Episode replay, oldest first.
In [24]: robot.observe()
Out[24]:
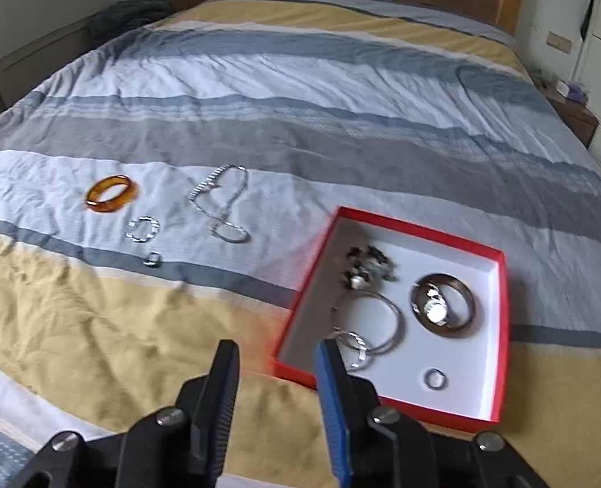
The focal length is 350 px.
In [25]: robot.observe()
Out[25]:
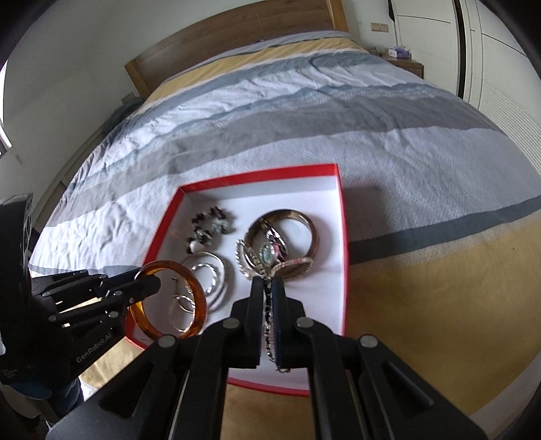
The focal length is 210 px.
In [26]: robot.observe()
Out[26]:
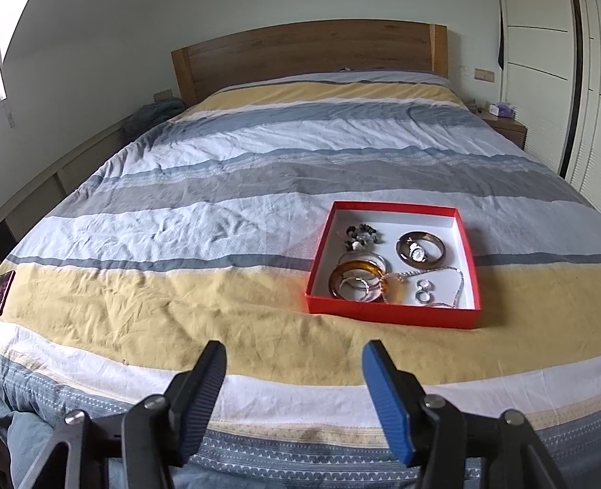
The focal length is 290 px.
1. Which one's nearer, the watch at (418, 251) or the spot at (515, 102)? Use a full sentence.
In this photo, of the watch at (418, 251) and the spot at (515, 102), the one closer to the camera is the watch at (418, 251).
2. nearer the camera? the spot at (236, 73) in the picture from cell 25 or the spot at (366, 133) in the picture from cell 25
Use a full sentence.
Looking at the spot at (236, 73) in the picture from cell 25 and the spot at (366, 133) in the picture from cell 25, the camera sits closer to the spot at (366, 133) in the picture from cell 25.
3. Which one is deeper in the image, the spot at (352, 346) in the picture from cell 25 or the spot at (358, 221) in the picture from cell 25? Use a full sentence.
Of the spot at (358, 221) in the picture from cell 25 and the spot at (352, 346) in the picture from cell 25, the one sitting further away is the spot at (358, 221) in the picture from cell 25.
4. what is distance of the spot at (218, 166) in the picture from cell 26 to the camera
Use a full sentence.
Looking through the camera, the spot at (218, 166) in the picture from cell 26 is about 75.4 centimeters away.
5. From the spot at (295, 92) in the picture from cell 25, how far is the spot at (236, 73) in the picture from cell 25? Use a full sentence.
The distance of the spot at (295, 92) in the picture from cell 25 from the spot at (236, 73) in the picture from cell 25 is about 65.7 centimeters.
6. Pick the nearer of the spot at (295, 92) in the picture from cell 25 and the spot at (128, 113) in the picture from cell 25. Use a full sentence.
Checking the spot at (295, 92) in the picture from cell 25 against the spot at (128, 113) in the picture from cell 25, the one with less depth is the spot at (295, 92) in the picture from cell 25.
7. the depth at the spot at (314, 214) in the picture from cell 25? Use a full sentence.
The spot at (314, 214) in the picture from cell 25 appears at a camera distance of 21.4 centimeters.
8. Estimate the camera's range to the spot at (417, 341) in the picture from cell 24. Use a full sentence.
In camera coordinates, the spot at (417, 341) in the picture from cell 24 has a depth of 32.8 centimeters.
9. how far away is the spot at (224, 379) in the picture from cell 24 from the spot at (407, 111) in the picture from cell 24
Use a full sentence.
The vector from the spot at (407, 111) in the picture from cell 24 to the spot at (224, 379) in the picture from cell 24 has a length of 71.2 centimeters.
